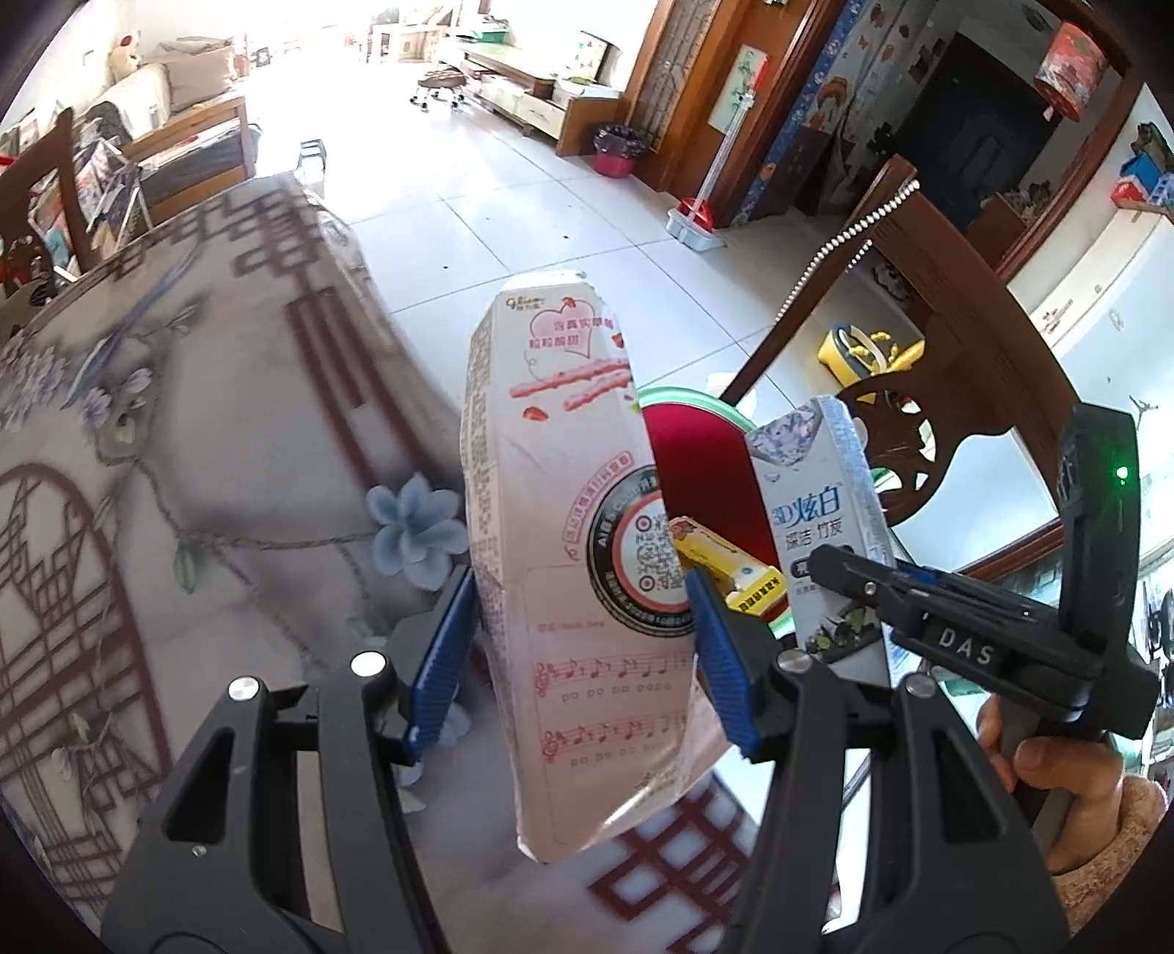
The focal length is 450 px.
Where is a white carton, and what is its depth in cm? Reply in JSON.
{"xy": [609, 720], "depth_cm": 9.3}
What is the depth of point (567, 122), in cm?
187.3
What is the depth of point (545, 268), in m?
1.514
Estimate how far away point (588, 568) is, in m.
0.100
